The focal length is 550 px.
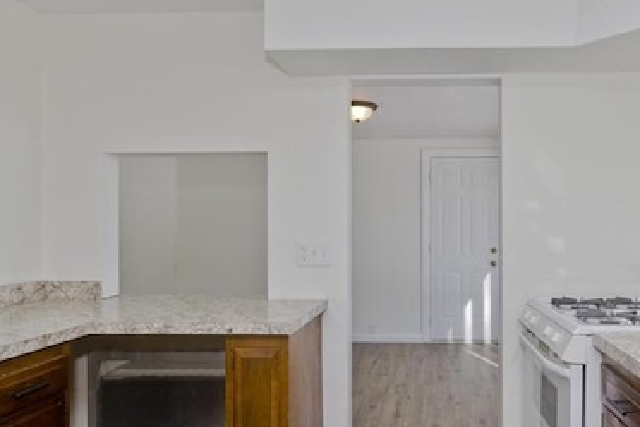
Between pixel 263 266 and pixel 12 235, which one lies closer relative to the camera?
pixel 12 235

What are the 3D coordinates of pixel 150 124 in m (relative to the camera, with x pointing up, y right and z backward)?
(0.44, -0.81, -2.91)

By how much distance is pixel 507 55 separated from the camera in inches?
90.9

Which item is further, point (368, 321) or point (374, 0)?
point (368, 321)

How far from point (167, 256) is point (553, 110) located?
3.52 metres

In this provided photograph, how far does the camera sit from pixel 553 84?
255 cm

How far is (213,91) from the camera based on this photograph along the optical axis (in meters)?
2.86

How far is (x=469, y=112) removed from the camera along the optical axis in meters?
4.67

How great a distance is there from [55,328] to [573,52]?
226cm

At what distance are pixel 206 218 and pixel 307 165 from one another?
7.77 feet

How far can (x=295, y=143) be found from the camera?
9.09 ft

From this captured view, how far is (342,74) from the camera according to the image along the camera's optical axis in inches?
106

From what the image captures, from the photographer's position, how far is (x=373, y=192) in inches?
236

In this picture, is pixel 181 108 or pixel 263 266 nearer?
pixel 181 108

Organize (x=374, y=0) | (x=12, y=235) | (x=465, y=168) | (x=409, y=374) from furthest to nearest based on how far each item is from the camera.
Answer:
(x=465, y=168) > (x=409, y=374) > (x=12, y=235) > (x=374, y=0)

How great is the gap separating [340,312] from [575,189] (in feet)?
4.25

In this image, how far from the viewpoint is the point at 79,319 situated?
2.24 metres

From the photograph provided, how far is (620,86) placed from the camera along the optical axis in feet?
8.13

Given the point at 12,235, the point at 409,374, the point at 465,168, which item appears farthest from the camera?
the point at 465,168

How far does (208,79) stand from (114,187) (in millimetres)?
746

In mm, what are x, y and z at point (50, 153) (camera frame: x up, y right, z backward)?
(292, -1299, -2993)

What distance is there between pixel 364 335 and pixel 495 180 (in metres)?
2.20

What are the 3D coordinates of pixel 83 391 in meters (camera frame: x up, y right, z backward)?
(-0.89, -1.16, -2.96)
